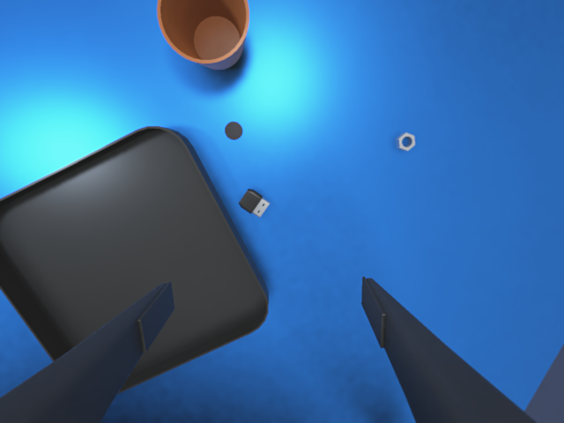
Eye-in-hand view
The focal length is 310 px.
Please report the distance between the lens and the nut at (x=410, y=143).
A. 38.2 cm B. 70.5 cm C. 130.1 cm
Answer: A
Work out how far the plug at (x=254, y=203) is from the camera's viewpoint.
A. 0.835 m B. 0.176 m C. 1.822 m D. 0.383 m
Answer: D
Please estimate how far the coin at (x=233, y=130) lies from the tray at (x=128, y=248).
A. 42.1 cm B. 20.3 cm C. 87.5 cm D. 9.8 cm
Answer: B
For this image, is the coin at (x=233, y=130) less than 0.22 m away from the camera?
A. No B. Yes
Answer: A
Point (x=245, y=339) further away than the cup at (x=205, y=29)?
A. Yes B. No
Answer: A
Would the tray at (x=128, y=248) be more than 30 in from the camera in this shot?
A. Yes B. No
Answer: B
